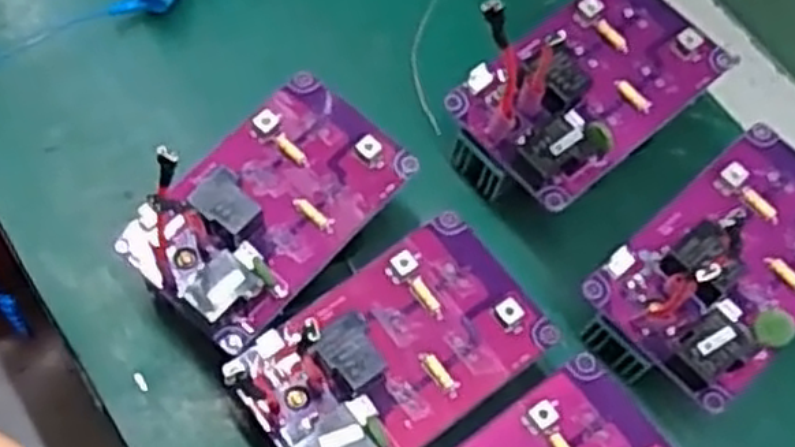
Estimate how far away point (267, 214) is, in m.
0.461
